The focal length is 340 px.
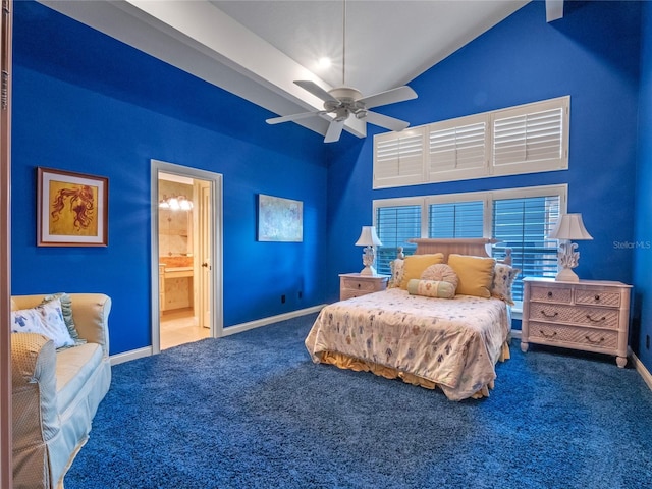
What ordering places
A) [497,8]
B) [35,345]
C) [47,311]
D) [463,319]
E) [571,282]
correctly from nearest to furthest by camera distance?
[35,345]
[47,311]
[463,319]
[571,282]
[497,8]

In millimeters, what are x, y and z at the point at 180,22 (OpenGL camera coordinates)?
(-1187, 1812, -2748)

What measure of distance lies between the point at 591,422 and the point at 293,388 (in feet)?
6.69

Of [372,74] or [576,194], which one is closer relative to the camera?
[576,194]

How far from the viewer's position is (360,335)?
3.00m

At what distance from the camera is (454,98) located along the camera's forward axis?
4.52 m

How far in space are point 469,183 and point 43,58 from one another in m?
4.56

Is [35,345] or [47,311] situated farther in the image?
[47,311]

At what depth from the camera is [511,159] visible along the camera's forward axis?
4121mm

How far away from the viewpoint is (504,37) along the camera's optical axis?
4156mm

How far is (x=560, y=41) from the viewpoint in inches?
151

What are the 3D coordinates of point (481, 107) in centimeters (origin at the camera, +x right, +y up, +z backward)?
(200, 177, -433)

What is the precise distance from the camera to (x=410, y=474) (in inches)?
67.0

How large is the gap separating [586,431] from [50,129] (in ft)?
14.6

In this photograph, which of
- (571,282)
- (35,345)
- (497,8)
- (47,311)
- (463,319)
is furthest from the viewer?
(497,8)

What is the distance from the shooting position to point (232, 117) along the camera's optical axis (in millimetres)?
4273

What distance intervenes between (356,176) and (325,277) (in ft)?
5.91

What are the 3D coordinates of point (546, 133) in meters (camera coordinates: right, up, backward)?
(2.57, 1.29, -3.91)

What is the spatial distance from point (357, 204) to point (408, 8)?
2.68 m

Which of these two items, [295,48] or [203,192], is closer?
[295,48]

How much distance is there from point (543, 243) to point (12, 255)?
5170 millimetres

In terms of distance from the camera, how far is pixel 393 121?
9.80ft

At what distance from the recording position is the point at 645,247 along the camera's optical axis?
9.95 ft
